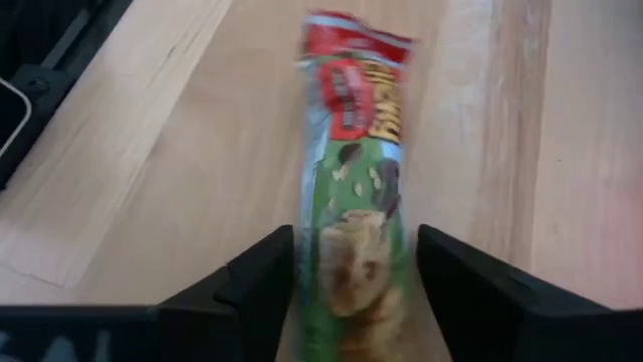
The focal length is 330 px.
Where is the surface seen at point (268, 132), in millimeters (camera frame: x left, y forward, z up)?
(18, 110, 17)

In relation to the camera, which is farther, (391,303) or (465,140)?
(465,140)

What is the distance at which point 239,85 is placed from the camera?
4.52 inches

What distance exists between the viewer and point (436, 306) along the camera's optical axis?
0.091m

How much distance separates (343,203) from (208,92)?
63 mm

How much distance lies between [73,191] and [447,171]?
4.67 inches

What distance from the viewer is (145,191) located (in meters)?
0.101

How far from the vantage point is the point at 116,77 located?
0.115m

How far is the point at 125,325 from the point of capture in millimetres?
35

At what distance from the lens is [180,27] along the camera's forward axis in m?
0.122

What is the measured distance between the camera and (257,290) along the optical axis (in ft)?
0.224

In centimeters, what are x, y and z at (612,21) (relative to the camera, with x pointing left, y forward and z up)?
(-11.5, 12.8, 6.4)

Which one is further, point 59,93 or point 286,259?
point 59,93

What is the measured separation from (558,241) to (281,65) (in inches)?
4.28

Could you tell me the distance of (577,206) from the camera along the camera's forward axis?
104 mm

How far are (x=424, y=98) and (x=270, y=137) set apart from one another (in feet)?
0.181
